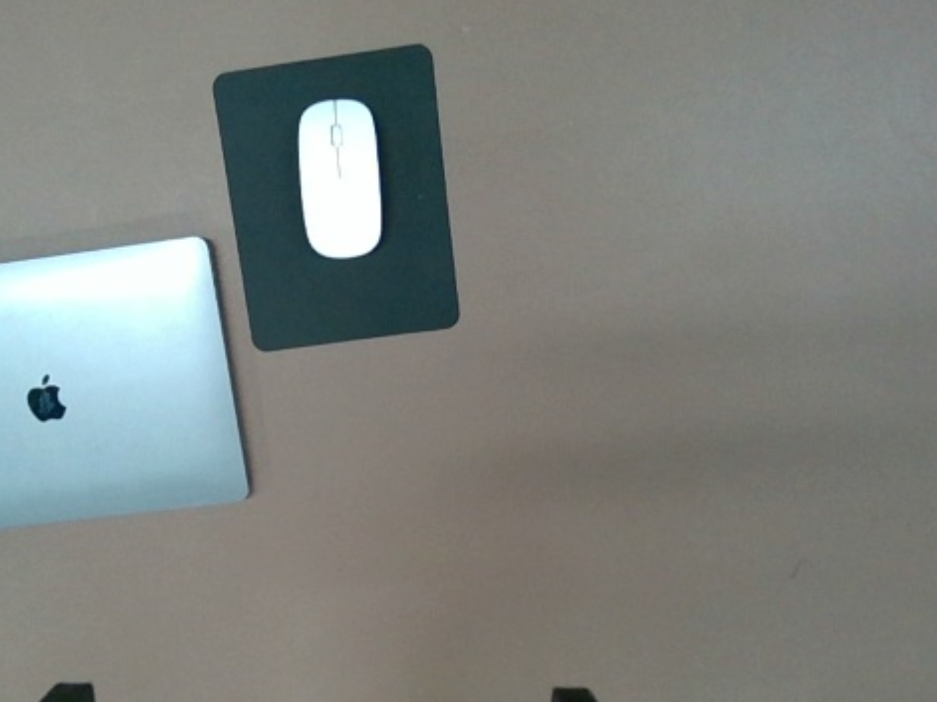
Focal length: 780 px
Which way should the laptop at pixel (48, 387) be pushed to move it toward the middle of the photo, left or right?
Right.
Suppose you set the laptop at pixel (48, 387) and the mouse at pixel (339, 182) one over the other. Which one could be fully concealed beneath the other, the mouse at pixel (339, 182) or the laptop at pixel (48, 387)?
The mouse.
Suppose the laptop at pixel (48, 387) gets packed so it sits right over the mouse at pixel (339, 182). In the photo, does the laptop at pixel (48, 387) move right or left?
Right.
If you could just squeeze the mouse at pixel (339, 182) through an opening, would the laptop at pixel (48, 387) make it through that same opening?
No.
